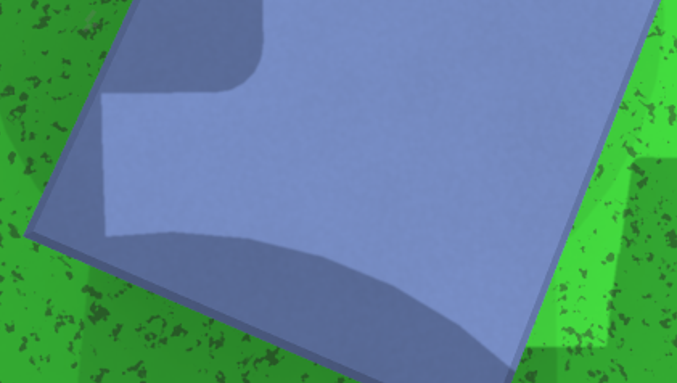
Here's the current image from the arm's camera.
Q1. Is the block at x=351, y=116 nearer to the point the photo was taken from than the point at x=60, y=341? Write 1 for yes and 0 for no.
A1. 1

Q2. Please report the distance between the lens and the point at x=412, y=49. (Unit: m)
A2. 0.124 meters

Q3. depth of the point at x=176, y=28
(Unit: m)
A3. 0.122 meters

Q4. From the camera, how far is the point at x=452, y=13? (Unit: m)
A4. 0.124 meters

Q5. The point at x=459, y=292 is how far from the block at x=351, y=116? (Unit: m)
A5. 0.021 meters

